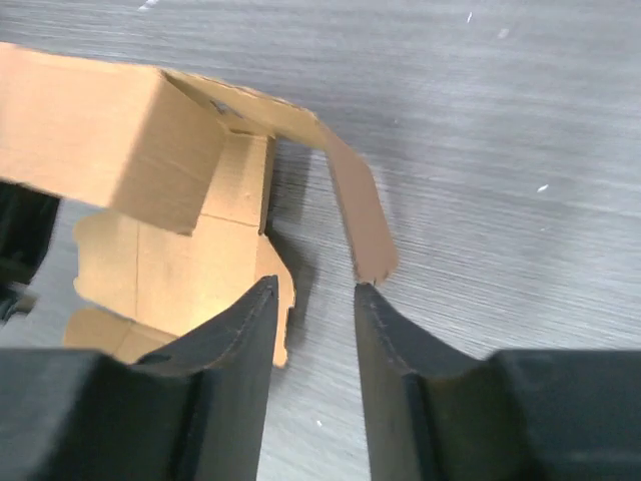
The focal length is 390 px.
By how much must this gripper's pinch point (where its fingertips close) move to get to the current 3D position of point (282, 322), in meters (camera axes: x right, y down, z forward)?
(-0.022, 0.035, 0.103)

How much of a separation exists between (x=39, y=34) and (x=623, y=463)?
0.452 m

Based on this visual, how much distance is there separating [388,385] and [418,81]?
20.7 centimetres

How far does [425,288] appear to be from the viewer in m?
0.239

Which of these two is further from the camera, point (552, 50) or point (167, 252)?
point (167, 252)

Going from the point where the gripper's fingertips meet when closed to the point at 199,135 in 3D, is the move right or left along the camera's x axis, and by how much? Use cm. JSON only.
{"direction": "left", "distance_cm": 5.1}

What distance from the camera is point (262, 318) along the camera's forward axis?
0.114m

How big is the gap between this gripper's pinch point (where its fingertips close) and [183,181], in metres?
0.074

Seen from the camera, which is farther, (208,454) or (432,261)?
(432,261)

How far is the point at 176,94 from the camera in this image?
0.511ft

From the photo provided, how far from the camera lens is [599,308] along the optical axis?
20.9 centimetres

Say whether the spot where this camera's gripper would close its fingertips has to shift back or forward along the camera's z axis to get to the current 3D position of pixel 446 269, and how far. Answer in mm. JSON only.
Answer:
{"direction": "forward", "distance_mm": 85}

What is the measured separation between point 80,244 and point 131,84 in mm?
213

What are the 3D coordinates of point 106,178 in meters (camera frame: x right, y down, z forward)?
(-0.080, -0.023, 0.144)

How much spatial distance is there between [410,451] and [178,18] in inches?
12.77

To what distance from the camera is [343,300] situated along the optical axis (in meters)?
0.257

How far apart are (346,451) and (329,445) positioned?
12 millimetres

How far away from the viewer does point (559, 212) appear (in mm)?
213

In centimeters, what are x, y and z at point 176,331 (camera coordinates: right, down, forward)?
(-10.8, 6.8, 29.0)

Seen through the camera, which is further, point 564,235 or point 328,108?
point 328,108

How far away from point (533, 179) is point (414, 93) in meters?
0.085

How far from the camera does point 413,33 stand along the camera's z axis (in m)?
0.235

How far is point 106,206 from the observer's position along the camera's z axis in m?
0.143

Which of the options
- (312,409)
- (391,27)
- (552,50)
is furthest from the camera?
(312,409)

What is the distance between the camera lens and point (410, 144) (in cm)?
23.8

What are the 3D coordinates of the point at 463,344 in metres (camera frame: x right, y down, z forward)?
(0.084, 0.062, 0.233)

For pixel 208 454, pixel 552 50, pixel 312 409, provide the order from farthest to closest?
pixel 312 409, pixel 552 50, pixel 208 454
